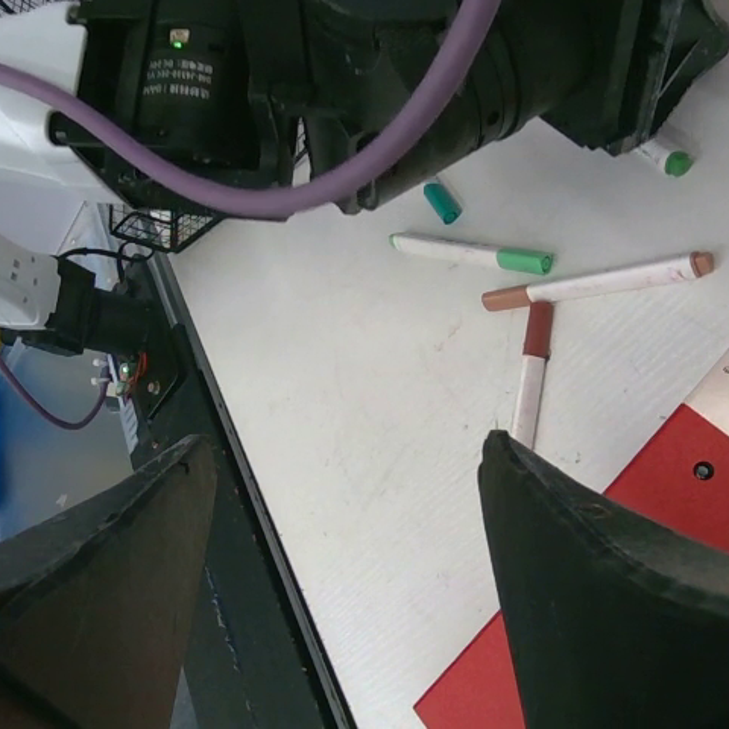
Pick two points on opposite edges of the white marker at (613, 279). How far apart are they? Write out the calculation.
Physical span ≈ 12.1 cm
Endpoints: (484, 302), (713, 262)
Apparent span = sqrt((713 - 484)^2 + (302 - 262)^2) = 232 px
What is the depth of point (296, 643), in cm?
45.2
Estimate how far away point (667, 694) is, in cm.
6.2
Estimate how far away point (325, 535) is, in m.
0.453
